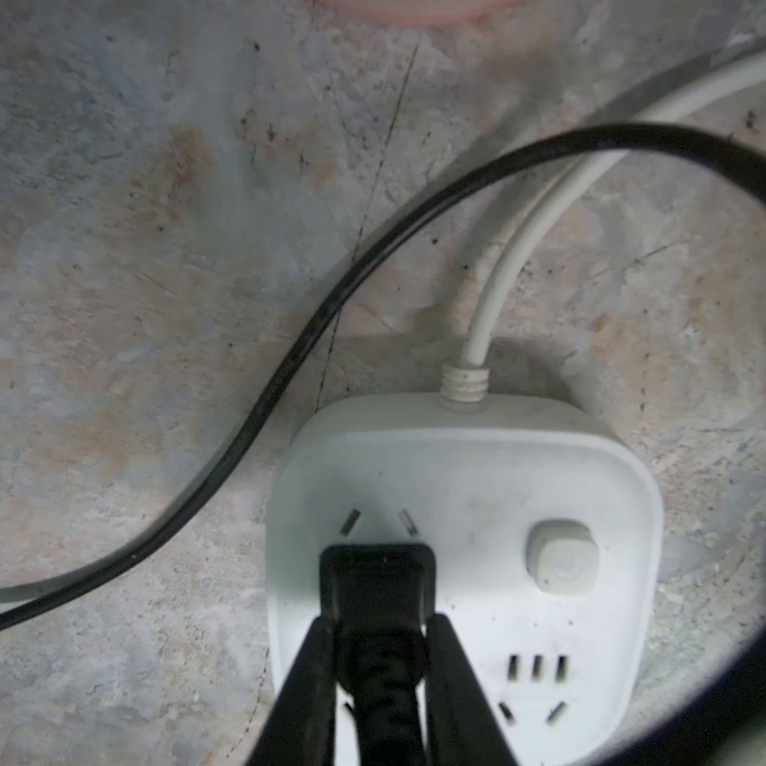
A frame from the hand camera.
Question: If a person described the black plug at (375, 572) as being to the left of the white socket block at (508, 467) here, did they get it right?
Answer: yes

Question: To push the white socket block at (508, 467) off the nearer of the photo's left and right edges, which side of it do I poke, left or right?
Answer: left

